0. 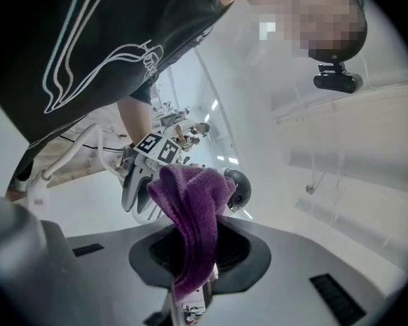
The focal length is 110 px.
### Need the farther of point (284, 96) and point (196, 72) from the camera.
point (196, 72)

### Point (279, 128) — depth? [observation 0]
approx. 2.43m

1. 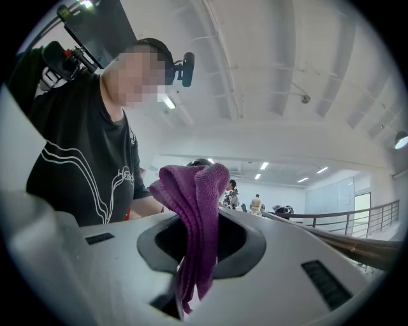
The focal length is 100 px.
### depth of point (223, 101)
approx. 2.37m

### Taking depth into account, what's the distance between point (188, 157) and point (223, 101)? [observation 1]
approx. 2.04m

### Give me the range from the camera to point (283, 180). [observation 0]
approx. 2.77m

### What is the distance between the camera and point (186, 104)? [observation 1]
approx. 2.70m

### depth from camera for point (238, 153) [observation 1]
approx. 2.56m

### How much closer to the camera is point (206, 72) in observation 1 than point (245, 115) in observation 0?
0.69m

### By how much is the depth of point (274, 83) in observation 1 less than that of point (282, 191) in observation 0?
1.21m

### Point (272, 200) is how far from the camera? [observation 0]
approx. 2.82m

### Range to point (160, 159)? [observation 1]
approx. 3.95m

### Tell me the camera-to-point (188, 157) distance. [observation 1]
approx. 3.21m

